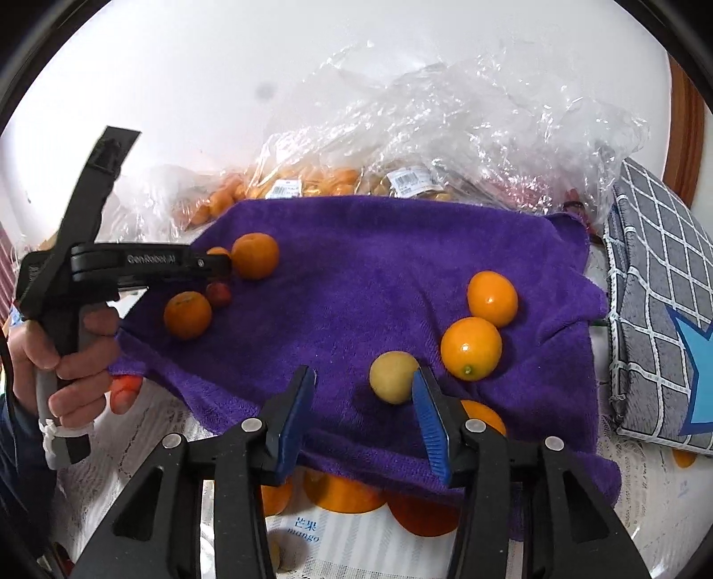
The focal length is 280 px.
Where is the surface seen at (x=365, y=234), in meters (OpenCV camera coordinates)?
(0.003, -0.064, 0.251)

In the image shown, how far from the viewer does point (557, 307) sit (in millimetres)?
137

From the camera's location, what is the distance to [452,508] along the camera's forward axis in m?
0.098

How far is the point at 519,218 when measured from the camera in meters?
0.194

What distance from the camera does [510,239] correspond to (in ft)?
0.646

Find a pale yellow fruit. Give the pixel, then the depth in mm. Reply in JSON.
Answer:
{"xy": [395, 377], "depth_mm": 129}

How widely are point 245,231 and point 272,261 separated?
0.090 m

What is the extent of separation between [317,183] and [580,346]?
0.300m

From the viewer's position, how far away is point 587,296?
4.60 inches

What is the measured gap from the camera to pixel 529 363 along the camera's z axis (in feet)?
0.422

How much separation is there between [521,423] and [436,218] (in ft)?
0.579

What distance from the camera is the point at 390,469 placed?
9.0cm

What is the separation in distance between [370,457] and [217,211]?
1.296 feet

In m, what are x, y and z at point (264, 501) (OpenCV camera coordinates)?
(-0.043, 0.088, 0.093)

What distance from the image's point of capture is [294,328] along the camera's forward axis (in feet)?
0.612

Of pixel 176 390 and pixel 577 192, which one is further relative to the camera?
pixel 577 192

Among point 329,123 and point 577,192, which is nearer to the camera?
point 577,192

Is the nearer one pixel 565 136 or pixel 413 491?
pixel 413 491
